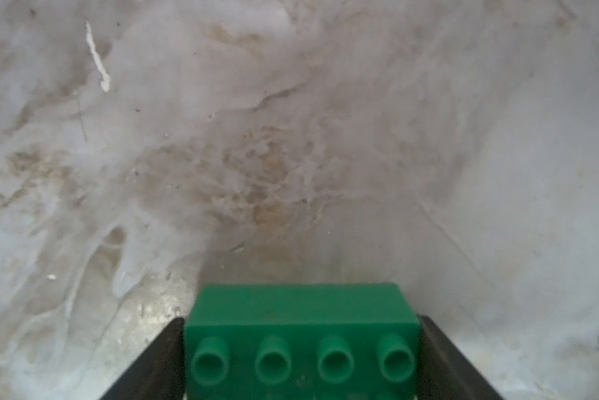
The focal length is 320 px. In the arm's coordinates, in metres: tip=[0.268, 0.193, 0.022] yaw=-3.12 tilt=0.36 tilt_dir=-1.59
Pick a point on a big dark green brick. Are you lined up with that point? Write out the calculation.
Big dark green brick: pixel (299, 357)
Going straight down, the gripper lands at: (303, 335)
Error right in the image ≈ -0.001 m
Error up in the image ≈ 0.001 m
Image right, in the arm's axes = (cos(yaw), sin(yaw)) = (cos(-3.12), sin(-3.12)) = (-1.000, -0.022)
Image up, in the arm's axes = (-sin(yaw), cos(yaw)) = (0.022, -1.000)
Move = error right × image right + error up × image up = -0.001 × (-1.000, -0.022) + 0.001 × (0.022, -1.000) = (0.001, -0.001) m
Goal = tip + move = (0.268, 0.193) + (0.001, -0.001) = (0.269, 0.192) m
Distance to move = √(0.001² + (-0.001)²) = 0.001 m
Lined up (within 0.02 m)? 0.001 < 0.02, so yes
